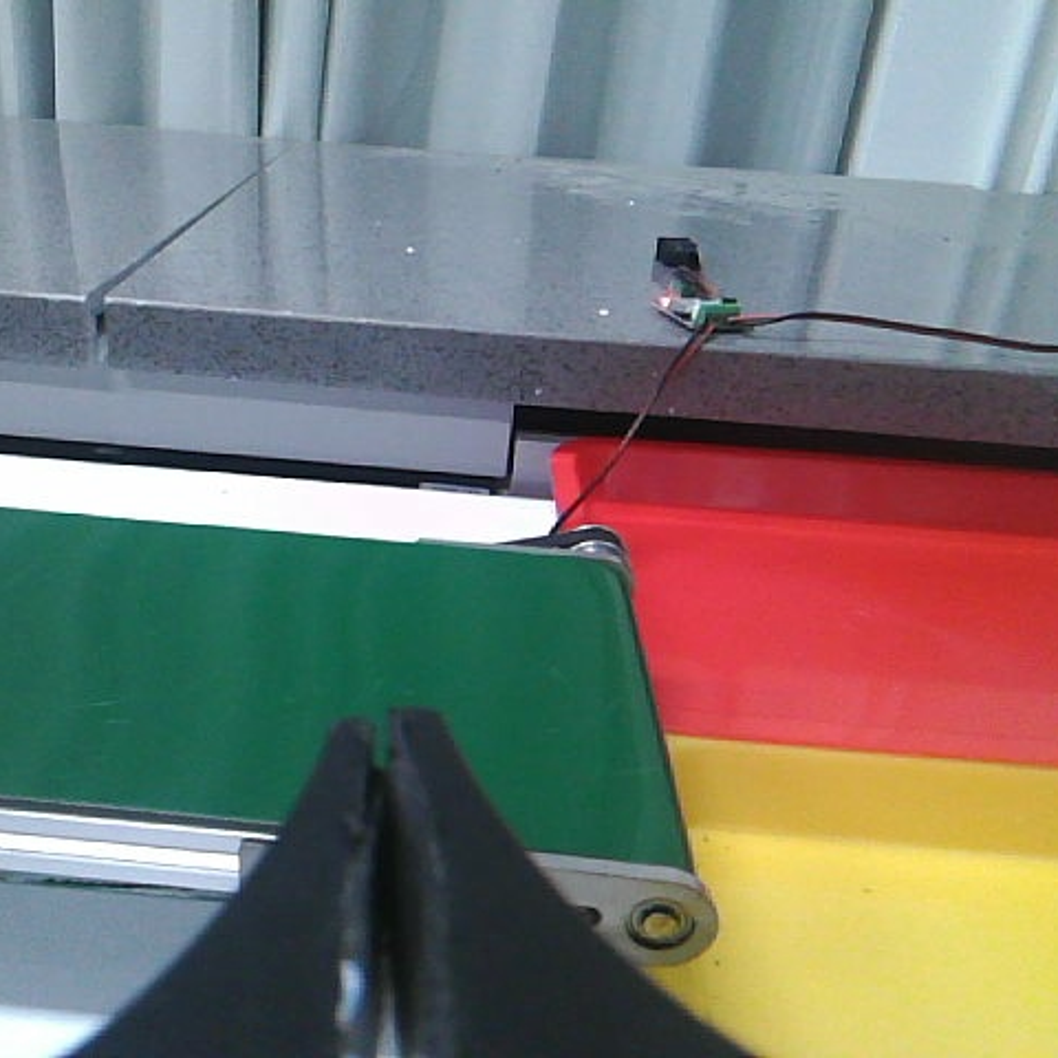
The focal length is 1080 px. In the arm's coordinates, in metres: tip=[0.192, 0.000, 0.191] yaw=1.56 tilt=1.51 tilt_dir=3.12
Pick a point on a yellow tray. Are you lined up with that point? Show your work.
Yellow tray: pixel (900, 893)
Spot straight below the gripper: below the image
Offset right in the image ≈ 0.166 m
Offset up in the image ≈ 0.173 m
Image right, in the arm's axes = (cos(yaw), sin(yaw)) = (cos(1.56), sin(1.56)) = (0.011, 1.000)
Image up, in the arm's axes = (-sin(yaw), cos(yaw)) = (-1.000, 0.011)
Move = offset right · image right + offset up · image up = 0.166 · (0.011, 1.000) + 0.173 · (-1.000, 0.011) = (-0.171, 0.168) m
Target = tip + move = (0.192, 0.000) + (-0.171, 0.168) = (0.021, 0.168) m
Length of the move = √((-0.171)² + 0.168²) = 0.240 m
Lined up (within 0.02 m)? 0.240 ≥ 0.02, so no
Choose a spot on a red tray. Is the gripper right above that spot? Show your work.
Red tray: pixel (832, 600)
Spot straight below the gripper: below the image
Offset right in the image ≈ 0.214 m
Offset up in the image ≈ 0.356 m
Image right, in the arm's axes = (cos(yaw), sin(yaw)) = (cos(1.56), sin(1.56)) = (0.011, 1.000)
Image up, in the arm's axes = (-sin(yaw), cos(yaw)) = (-1.000, 0.011)
Move = offset right · image right + offset up · image up = 0.214 · (0.011, 1.000) + 0.356 · (-1.000, 0.011) = (-0.354, 0.218) m
Target = tip + move = (0.192, 0.000) + (-0.354, 0.218) = (-0.162, 0.218) m
Length of the move = √((-0.354)² + 0.218²) = 0.416 m
Lined up (within 0.02 m)? 0.416 ≥ 0.02, so no
